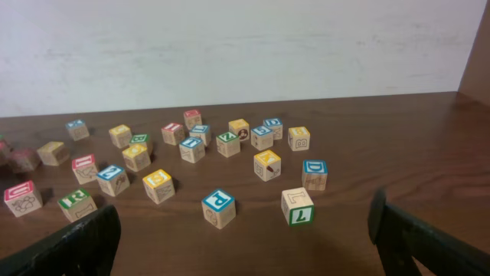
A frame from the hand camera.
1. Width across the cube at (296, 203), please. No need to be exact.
38 mm
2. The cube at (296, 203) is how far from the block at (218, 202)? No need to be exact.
92 mm
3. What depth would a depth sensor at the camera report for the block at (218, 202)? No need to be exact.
295 mm
